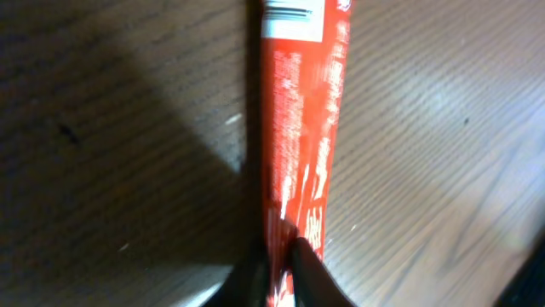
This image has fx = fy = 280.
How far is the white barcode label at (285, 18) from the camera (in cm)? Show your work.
Real size: about 1.6 cm
Opposite edges: (264, 17), (323, 21)
Size in the image = sqrt((323 - 264)^2 + (21 - 17)^2) = 59 px
Distance from the camera = focal length * real size / size in the image = 280 * 1.6 / 59 = 7.6 cm
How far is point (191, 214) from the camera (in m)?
0.079
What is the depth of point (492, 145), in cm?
17.8
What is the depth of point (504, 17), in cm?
14.2
